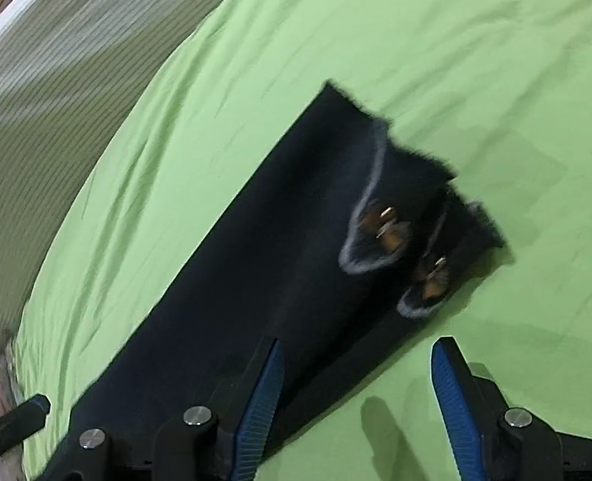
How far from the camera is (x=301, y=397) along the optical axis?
0.562 ft

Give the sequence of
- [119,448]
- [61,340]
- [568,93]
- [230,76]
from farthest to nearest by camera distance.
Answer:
[61,340] > [230,76] > [568,93] > [119,448]

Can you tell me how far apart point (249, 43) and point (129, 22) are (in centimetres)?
21.4

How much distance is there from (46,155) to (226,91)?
1.142 ft

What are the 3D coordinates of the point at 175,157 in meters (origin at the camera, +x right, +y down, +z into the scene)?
(-0.144, -0.097, 0.413)

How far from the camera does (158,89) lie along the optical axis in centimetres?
46.0

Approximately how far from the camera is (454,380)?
89 mm

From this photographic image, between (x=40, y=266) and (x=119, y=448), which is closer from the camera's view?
(x=119, y=448)

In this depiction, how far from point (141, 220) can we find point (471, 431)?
1.433ft

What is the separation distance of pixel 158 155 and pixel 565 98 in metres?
0.435

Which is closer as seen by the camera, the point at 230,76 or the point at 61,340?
the point at 230,76

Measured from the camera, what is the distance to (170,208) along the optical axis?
1.291ft

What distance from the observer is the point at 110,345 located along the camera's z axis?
1.300 ft

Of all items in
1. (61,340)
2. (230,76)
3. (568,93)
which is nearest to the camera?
(568,93)

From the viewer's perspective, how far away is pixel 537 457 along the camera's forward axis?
0.173 ft

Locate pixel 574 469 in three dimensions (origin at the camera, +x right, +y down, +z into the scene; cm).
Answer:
(5.8, 5.0, 5.1)

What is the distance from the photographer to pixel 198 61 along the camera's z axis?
406 millimetres

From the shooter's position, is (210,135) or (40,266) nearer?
(210,135)

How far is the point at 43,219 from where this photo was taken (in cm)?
54.2

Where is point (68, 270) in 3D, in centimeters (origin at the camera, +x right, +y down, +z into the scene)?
(-37.1, 4.5, 51.3)

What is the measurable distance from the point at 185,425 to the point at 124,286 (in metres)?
0.387

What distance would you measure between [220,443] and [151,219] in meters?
0.384

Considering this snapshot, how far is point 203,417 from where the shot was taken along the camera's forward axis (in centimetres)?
7.8
